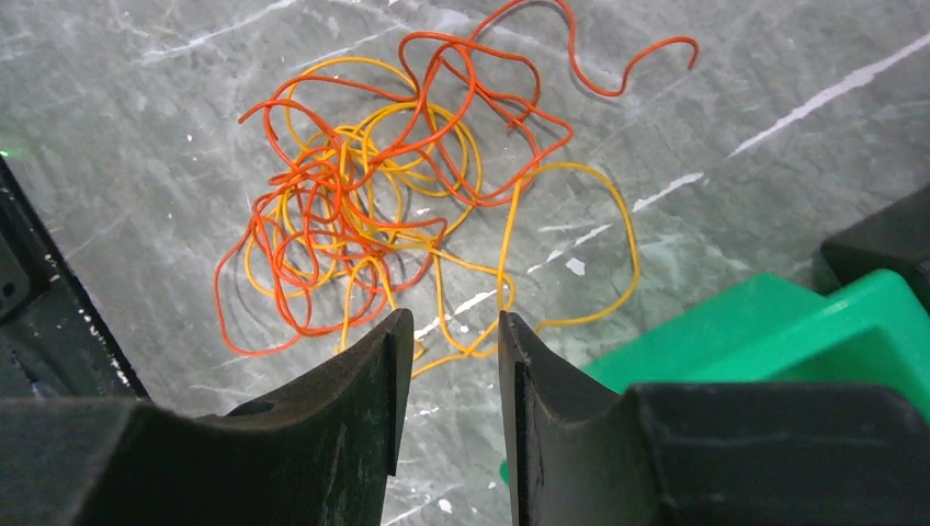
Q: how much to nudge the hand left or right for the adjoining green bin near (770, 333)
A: Best guess: 86 mm to the right.
